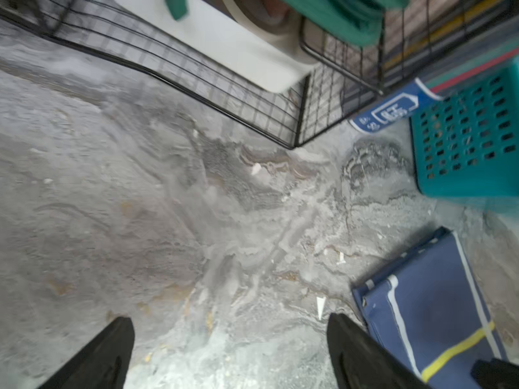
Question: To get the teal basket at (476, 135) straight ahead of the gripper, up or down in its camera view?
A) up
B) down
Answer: A)

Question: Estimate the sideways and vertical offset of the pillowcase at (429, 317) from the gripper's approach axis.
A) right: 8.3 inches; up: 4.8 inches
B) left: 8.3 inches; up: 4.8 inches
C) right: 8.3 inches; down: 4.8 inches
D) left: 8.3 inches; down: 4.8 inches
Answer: C)

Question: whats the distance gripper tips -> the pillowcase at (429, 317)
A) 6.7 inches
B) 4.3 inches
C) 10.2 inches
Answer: C)

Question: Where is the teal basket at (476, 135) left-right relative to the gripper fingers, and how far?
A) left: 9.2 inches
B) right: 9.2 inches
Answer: B)

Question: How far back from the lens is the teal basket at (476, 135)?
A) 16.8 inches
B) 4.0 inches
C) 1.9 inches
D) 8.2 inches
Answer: D)

